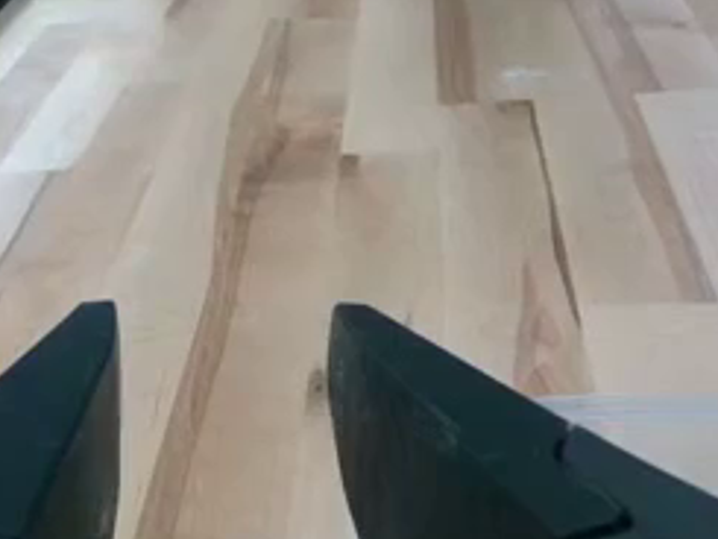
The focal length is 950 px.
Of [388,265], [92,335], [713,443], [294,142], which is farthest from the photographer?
[294,142]

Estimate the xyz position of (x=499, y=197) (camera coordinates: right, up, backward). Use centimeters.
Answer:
(5.2, 2.8, -38.5)

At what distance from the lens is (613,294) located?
330 mm

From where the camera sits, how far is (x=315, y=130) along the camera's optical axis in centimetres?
45.4

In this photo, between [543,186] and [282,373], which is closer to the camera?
[282,373]

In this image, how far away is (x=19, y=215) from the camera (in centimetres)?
41.3

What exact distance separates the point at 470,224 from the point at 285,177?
0.087m

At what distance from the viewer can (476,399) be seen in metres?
0.085

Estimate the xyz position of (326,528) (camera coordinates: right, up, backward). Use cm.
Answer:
(-1.0, -6.8, -26.4)

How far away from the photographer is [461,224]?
1.215 feet

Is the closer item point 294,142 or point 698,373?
point 698,373

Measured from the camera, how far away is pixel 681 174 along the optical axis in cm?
39.8

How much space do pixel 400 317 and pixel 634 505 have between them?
26.3 centimetres

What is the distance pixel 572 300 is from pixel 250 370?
0.106 meters

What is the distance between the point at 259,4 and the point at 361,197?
0.254m

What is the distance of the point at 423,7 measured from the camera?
0.561 m

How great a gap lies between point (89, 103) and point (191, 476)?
0.286m

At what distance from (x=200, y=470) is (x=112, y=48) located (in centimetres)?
36.1

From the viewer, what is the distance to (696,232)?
1.184 feet

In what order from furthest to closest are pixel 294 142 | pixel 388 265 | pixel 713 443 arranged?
1. pixel 294 142
2. pixel 388 265
3. pixel 713 443

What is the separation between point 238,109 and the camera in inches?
18.89

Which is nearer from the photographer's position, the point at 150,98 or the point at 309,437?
the point at 309,437

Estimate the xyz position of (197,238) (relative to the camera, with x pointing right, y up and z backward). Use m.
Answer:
(-0.064, 0.012, -0.376)
